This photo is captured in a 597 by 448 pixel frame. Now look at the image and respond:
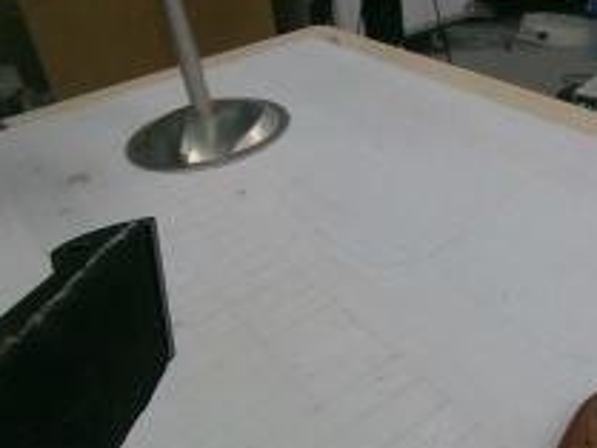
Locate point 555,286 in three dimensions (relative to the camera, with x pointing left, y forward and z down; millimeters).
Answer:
(-143, 330, 35)

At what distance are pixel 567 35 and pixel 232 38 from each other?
139.9 cm

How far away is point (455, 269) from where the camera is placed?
0.36m

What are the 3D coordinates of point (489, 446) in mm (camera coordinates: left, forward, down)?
(-82, 257, 96)

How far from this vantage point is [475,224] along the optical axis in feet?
1.29

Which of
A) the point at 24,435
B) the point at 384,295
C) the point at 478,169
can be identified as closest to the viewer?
the point at 24,435

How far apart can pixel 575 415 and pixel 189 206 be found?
31.8 cm

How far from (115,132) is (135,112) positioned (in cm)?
4.5

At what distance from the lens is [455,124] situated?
52.3cm

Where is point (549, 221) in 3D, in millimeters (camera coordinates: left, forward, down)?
(-162, 381, -2)

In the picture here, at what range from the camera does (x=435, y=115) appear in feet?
1.79

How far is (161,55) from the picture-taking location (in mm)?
2061

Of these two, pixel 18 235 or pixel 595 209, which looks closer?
pixel 595 209

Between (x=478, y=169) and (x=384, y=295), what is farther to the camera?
(x=478, y=169)

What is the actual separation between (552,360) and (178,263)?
9.48 inches

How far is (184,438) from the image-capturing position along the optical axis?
0.30 meters

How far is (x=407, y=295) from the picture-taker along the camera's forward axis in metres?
0.35

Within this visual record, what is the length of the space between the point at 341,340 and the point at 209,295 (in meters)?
0.09

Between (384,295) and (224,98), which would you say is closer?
(384,295)

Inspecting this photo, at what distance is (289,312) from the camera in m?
0.36

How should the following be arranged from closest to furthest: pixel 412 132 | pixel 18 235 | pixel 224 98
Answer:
pixel 18 235 < pixel 412 132 < pixel 224 98

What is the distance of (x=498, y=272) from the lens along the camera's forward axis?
34.9 cm

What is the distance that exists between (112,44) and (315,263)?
1788 millimetres
